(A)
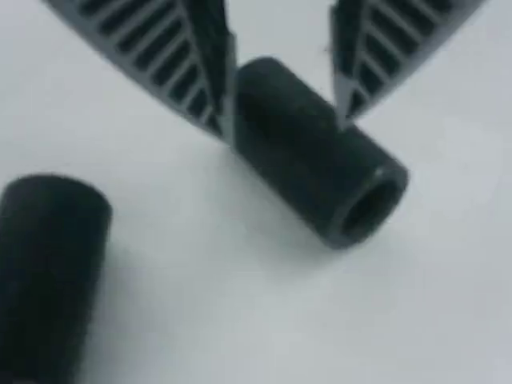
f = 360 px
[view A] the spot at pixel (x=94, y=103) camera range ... 0.159 m
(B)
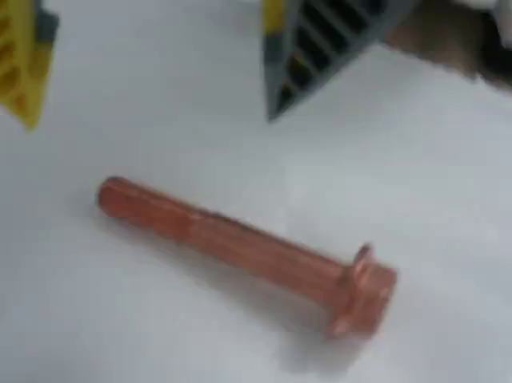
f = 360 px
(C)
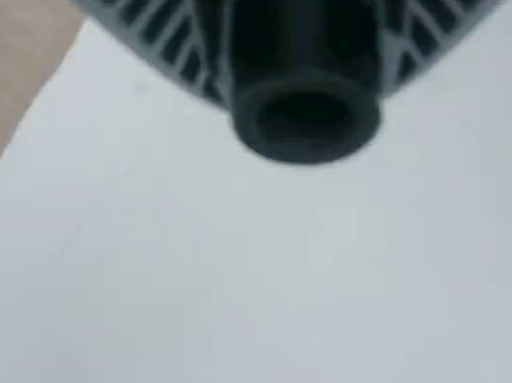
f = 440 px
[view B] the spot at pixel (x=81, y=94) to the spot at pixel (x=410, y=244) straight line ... 0.197 m
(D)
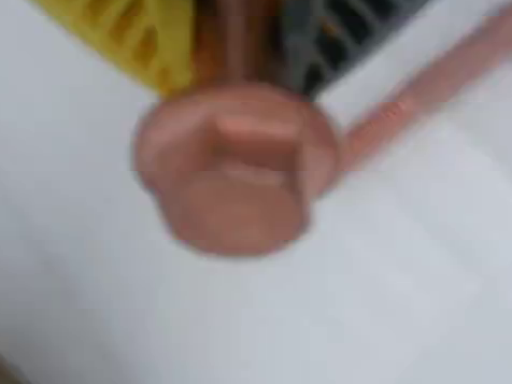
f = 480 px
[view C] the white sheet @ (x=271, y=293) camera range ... 0.271 m
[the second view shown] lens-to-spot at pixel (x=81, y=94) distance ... 0.182 m
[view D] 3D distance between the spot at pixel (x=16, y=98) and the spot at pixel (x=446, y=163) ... 0.246 m
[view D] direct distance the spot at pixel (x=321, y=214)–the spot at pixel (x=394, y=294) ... 0.064 m
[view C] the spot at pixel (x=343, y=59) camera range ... 0.057 m
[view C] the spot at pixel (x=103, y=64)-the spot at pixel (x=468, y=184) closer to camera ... the spot at pixel (x=103, y=64)
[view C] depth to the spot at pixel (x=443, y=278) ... 0.289 m
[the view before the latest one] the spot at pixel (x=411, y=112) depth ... 0.275 m
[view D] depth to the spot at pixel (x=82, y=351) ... 0.255 m
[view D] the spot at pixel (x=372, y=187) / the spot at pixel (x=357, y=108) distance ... 0.047 m
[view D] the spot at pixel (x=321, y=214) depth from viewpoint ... 0.282 m
